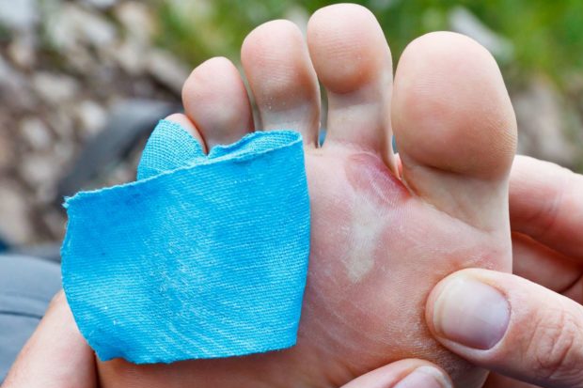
From the image, the width of the blue athletic tape at (192, 250) is estimated at 5.0 centimeters.
The range from the camera to the blue athletic tape at (192, 250) is 27.0 centimeters.
